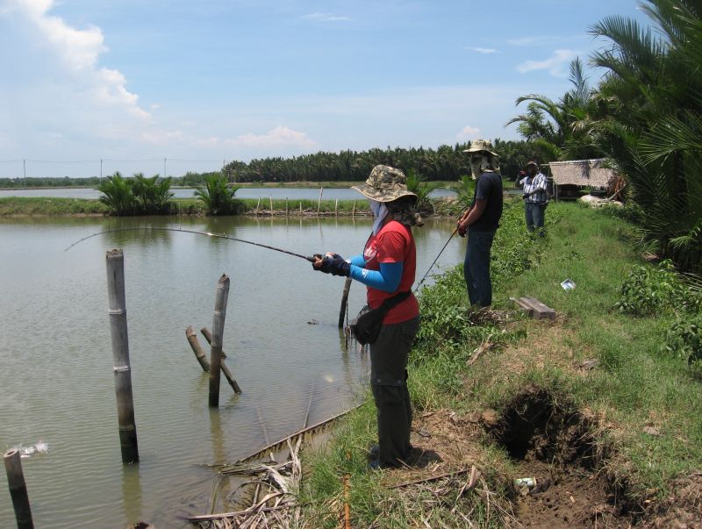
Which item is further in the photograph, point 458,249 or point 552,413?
point 458,249

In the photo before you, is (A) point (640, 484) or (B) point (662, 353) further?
(B) point (662, 353)

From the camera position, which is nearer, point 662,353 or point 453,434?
point 453,434

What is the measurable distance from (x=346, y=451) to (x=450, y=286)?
14.9ft

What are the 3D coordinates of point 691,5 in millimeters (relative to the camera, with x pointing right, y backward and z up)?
(5306, -10141, 4029)

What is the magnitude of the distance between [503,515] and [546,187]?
989 centimetres

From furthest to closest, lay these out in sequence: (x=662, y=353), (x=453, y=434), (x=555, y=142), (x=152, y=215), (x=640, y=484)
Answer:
(x=152, y=215)
(x=555, y=142)
(x=662, y=353)
(x=453, y=434)
(x=640, y=484)

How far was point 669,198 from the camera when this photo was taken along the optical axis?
33.4ft

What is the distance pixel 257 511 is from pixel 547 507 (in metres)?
1.95

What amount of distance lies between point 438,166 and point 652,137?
4191cm

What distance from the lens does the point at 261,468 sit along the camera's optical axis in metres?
5.59

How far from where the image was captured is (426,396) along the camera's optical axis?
5.52 metres

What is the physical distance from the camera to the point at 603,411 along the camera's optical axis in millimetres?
4648

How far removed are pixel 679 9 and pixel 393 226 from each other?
8437mm

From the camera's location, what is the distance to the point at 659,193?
10.4 meters

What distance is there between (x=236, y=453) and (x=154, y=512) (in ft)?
3.82

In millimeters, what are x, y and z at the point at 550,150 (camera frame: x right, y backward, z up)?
(8546, -27891, 4883)

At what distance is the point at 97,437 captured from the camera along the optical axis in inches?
268

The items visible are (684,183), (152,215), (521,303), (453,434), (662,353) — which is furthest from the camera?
(152,215)

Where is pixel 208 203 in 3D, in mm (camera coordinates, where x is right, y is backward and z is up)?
(-7858, -35906, 3337)

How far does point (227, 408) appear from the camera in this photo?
760 cm

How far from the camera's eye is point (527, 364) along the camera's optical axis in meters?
5.49

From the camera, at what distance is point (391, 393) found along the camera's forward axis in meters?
4.14
